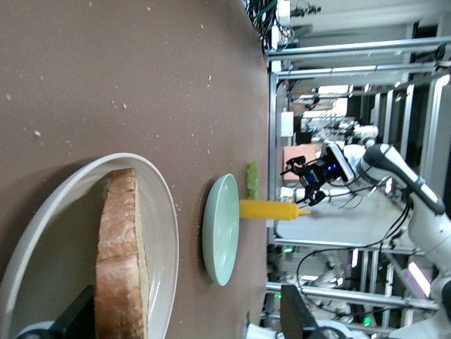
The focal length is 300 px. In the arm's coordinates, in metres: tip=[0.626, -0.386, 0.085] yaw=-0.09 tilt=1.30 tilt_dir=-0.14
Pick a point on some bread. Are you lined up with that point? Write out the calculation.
Bread: pixel (121, 259)
Where the gripper would land, going straight down: (66, 274)
Gap right in the picture ≈ -0.038 m, ignoring height (the point only appears right of the landing spot because of the viewpoint)
Gap up in the picture ≈ 0.032 m
Picture right, in the arm's axes = (cos(yaw), sin(yaw)) = (cos(-0.09), sin(-0.09)) = (0.996, -0.090)
Picture up, in the arm's axes = (-sin(yaw), cos(yaw)) = (0.090, 0.996)
Move = gap right × picture right + gap up × picture up = -0.038 × (0.996, -0.090) + 0.032 × (0.090, 0.996) = (-0.035, 0.035) m
Goal = tip + move = (0.626, -0.386) + (-0.035, 0.035) = (0.591, -0.351) m
Distance to move = √((-0.035)² + 0.035²) = 0.049 m
Lined up (within 0.02 m)? 0.049 ≥ 0.02, so no
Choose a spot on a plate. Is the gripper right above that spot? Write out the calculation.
Plate: pixel (56, 243)
Where the gripper would land, going straight down: (66, 274)
Gap right in the picture ≈ -0.005 m
Gap up in the picture ≈ 0.022 m
Picture right, in the arm's axes = (cos(yaw), sin(yaw)) = (cos(-0.09), sin(-0.09)) = (0.996, -0.090)
Picture up, in the arm's axes = (-sin(yaw), cos(yaw)) = (0.090, 0.996)
Move = gap right × picture right + gap up × picture up = -0.005 × (0.996, -0.090) + 0.022 × (0.090, 0.996) = (-0.003, 0.022) m
Goal = tip + move = (0.626, -0.386) + (-0.003, 0.022) = (0.623, -0.364) m
Distance to move = √((-0.003)² + 0.022²) = 0.022 m
Lined up (within 0.02 m)? 0.022 ≥ 0.02, so no
